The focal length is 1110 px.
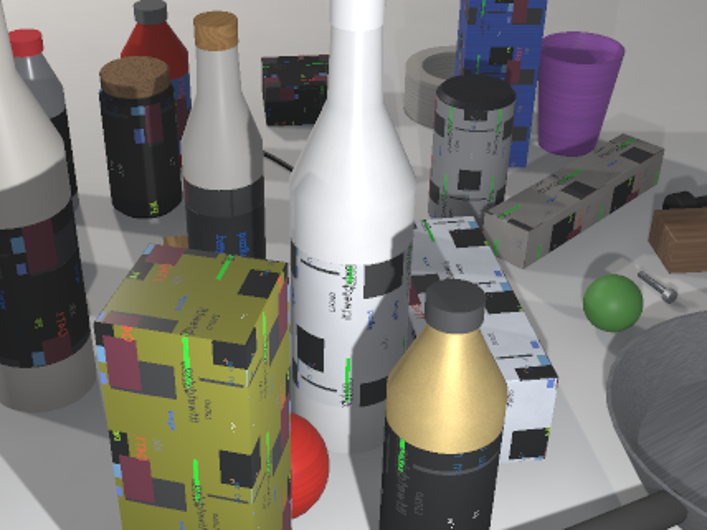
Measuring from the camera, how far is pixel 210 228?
0.816 meters

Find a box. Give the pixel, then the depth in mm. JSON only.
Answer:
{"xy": [504, 27], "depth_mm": 1001}

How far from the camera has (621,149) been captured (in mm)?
1031

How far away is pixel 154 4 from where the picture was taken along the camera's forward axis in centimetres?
100.4

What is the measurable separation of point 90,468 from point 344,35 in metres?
0.327

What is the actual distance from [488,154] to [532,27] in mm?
145

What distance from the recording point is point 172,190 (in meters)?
0.980

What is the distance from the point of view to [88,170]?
1059 mm

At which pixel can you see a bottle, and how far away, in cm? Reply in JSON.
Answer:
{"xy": [351, 236], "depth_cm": 64.3}

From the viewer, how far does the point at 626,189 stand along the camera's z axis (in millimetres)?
1010

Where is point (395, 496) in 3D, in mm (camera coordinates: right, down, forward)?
(23, 127, 605)

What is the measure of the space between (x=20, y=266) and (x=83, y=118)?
1.604 feet

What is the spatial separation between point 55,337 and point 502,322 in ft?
0.986

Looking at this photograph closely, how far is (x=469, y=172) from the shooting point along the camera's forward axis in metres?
0.940

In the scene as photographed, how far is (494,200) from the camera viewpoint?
37.92 inches

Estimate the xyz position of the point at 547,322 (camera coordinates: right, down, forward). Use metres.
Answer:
(0.150, 0.045, 0.866)
